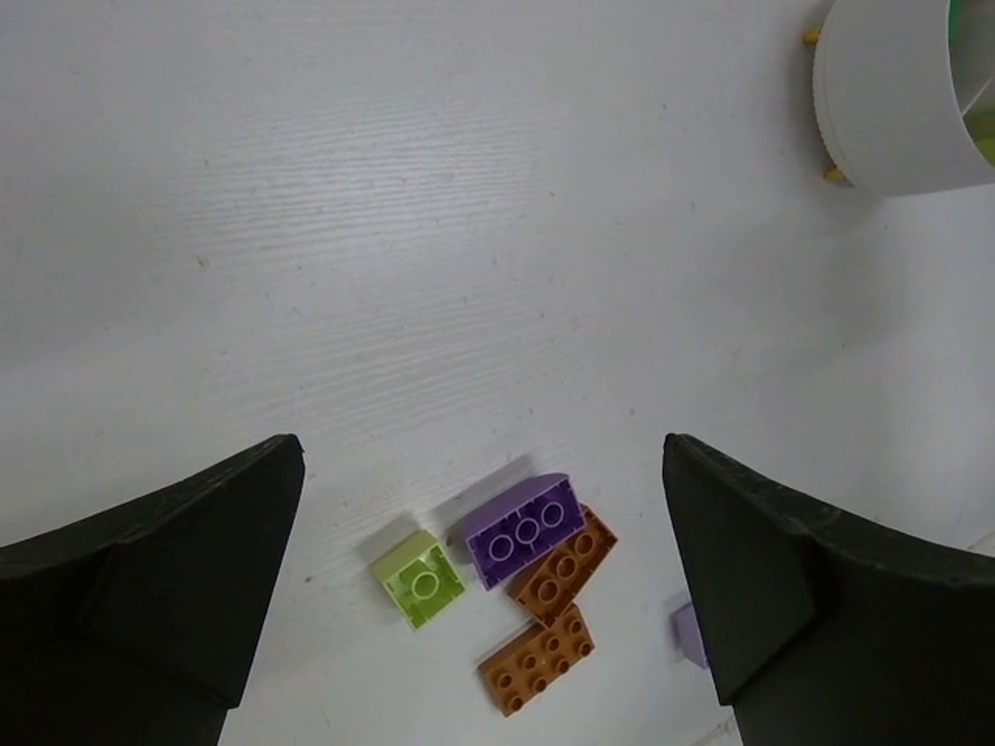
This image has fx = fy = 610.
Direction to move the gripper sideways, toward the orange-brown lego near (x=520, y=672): right.
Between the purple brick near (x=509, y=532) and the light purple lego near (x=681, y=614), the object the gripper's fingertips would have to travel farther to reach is the light purple lego.
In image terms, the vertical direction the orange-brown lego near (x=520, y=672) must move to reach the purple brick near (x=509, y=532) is up.
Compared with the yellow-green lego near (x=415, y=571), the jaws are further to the right in the image.
